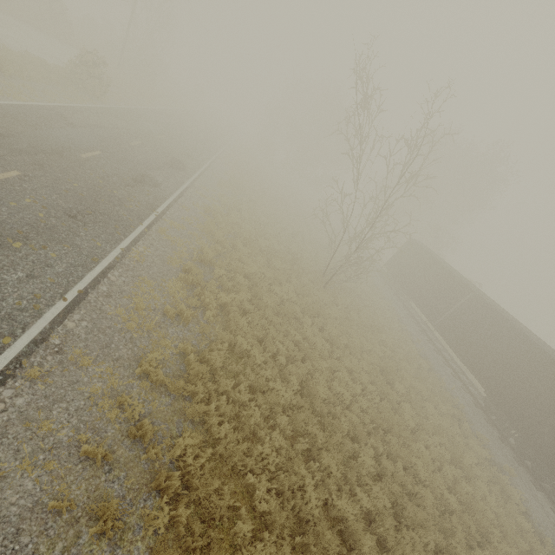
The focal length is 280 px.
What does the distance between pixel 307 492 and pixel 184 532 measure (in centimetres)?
283

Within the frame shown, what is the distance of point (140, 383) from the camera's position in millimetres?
6184

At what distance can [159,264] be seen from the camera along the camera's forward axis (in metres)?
9.80

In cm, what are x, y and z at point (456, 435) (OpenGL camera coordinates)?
(811, -717, -1257)

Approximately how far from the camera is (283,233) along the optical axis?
67.3 feet

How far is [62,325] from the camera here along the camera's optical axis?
6.11 m

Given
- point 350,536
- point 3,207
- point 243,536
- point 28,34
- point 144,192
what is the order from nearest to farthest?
point 243,536
point 350,536
point 3,207
point 144,192
point 28,34

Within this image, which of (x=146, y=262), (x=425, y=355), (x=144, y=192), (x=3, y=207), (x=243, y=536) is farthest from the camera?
(x=425, y=355)

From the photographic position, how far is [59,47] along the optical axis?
25.6 meters

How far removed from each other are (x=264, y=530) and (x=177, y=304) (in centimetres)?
596

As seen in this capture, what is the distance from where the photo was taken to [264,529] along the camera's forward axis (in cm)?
565

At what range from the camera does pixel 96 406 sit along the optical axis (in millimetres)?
5367

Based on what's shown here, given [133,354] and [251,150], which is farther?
[251,150]

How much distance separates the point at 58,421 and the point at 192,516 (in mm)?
2937

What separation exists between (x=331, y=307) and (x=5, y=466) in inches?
552

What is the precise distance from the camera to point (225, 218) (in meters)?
16.0

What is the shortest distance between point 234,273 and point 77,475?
27.5ft

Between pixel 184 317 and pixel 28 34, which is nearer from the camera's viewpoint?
pixel 184 317

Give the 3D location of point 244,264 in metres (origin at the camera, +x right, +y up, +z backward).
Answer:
(-1.60, 0.66, -13.62)

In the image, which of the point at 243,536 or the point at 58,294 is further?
the point at 58,294

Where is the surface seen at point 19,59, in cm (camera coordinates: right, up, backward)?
(-1444, 1221, -1553)
